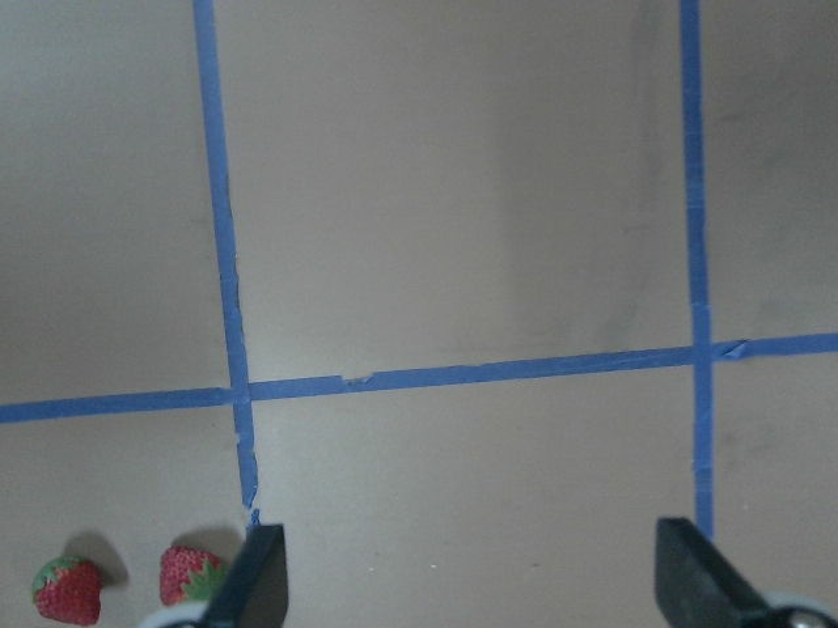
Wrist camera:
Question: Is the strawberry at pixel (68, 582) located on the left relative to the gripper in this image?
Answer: Yes

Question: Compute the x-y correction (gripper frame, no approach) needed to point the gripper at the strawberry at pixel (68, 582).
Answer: It's 7.6 inches left and 3.7 inches down.

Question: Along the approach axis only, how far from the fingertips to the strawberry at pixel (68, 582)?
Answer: I'd say 5.4 inches.

